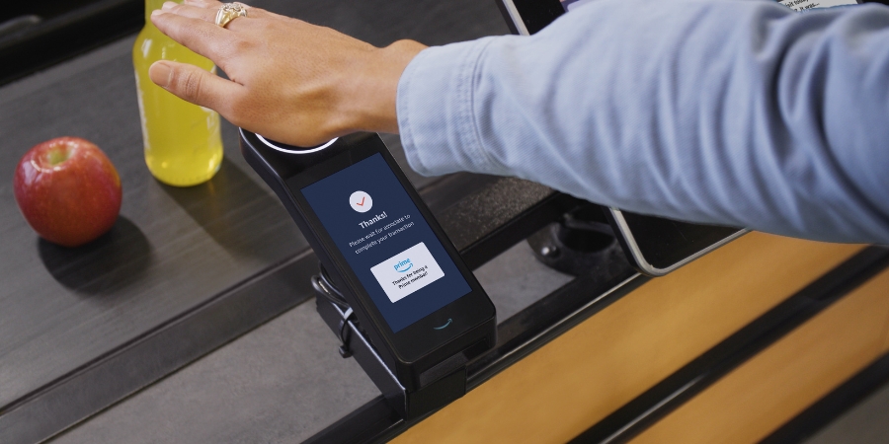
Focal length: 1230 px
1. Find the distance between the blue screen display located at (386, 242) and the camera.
837 millimeters
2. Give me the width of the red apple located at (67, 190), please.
81 millimeters
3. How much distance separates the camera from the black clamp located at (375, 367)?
880 millimeters
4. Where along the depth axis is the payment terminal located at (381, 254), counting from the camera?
833 millimeters
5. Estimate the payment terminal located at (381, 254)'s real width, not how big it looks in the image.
95 millimeters
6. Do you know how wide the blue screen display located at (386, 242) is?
59 millimeters
